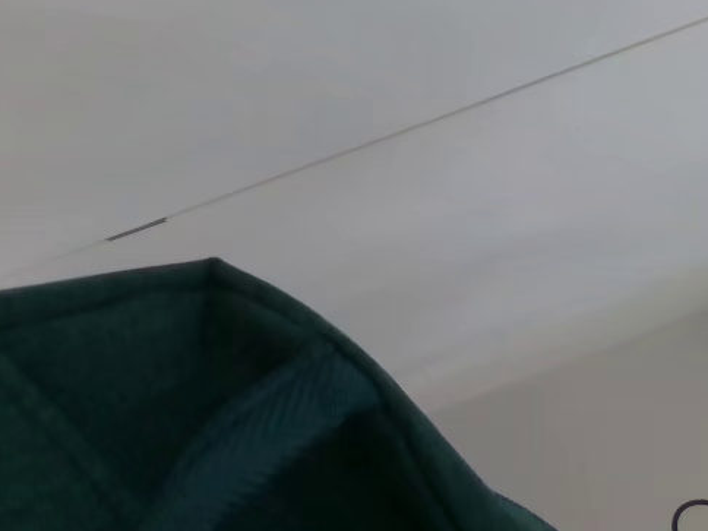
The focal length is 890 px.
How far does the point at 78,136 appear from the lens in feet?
1.67

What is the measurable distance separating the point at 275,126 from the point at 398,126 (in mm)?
105

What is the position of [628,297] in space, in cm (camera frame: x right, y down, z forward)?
(42.7, 5.0, 141.9)

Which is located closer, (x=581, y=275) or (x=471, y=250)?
(x=471, y=250)

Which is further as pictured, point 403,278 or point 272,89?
point 403,278

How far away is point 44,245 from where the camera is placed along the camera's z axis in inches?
23.61

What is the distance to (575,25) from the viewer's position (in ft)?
2.01

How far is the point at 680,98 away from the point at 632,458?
109.4cm

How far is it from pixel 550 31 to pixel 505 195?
248mm

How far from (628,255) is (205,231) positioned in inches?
27.49

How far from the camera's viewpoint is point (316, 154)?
631 millimetres

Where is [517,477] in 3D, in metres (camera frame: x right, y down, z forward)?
(0.306, 0.400, 1.699)

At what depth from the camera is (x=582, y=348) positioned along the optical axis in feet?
5.53

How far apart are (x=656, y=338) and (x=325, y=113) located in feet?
4.57

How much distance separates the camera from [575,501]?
1691 mm

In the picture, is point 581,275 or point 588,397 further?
point 588,397

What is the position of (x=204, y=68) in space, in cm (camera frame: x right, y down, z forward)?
(-8.4, -11.1, 49.7)

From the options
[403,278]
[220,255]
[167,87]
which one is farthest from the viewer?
[403,278]

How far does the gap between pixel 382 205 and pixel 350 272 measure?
12.8 centimetres

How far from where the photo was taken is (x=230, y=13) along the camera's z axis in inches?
18.33

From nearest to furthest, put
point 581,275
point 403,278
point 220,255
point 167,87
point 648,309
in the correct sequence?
point 167,87 < point 220,255 < point 403,278 < point 581,275 < point 648,309

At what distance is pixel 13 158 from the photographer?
1.653ft

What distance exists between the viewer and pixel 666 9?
0.64 m
